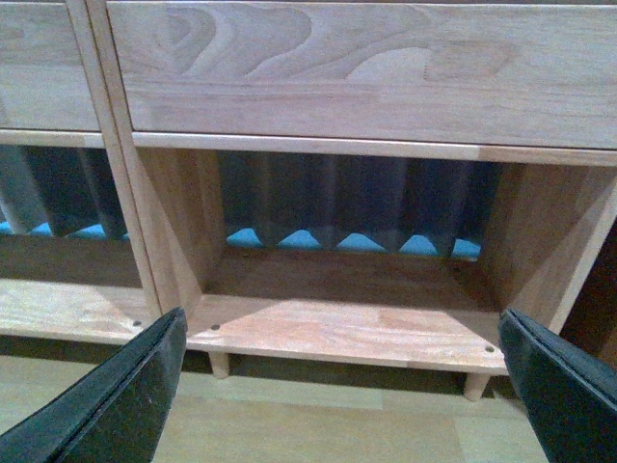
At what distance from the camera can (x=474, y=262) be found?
0.83 meters

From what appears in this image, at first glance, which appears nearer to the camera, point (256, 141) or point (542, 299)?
point (256, 141)

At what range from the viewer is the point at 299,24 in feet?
1.09

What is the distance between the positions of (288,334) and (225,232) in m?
0.30

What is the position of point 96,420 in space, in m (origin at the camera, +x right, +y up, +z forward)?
(-0.036, -0.032, 0.065)

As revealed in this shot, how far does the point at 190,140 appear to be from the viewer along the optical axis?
40.4cm

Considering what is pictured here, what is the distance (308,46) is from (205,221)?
0.42 meters

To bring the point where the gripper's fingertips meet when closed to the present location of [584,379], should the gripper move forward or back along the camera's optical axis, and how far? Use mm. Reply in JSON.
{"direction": "back", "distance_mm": 27}

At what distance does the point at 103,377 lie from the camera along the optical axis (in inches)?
2.87

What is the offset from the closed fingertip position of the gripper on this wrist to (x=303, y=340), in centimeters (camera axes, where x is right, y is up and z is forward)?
(-1.7, -14.6, 52.4)

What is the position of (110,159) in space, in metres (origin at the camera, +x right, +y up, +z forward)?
(-0.223, 0.086, 0.428)

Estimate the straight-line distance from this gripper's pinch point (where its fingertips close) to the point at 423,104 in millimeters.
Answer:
312

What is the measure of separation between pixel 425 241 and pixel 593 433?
0.83 metres

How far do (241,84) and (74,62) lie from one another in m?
0.17

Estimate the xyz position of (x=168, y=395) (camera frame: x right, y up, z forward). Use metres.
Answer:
(-0.033, -0.038, 0.090)

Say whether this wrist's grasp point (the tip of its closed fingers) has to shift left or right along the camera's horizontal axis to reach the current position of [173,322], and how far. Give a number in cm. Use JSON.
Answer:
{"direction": "left", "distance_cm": 4.0}

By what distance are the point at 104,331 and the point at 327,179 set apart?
0.49m

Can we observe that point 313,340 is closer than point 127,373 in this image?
No

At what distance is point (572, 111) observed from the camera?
1.146 ft

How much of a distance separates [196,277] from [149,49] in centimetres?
39.8

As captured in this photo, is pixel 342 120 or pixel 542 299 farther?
pixel 542 299

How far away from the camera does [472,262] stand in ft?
2.71

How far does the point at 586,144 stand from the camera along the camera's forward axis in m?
0.36

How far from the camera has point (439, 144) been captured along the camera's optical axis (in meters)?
0.38

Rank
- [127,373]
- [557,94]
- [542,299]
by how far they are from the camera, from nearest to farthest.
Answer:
[127,373]
[557,94]
[542,299]

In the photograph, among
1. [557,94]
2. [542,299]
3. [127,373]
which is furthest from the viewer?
[542,299]

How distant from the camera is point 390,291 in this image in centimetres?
74.0
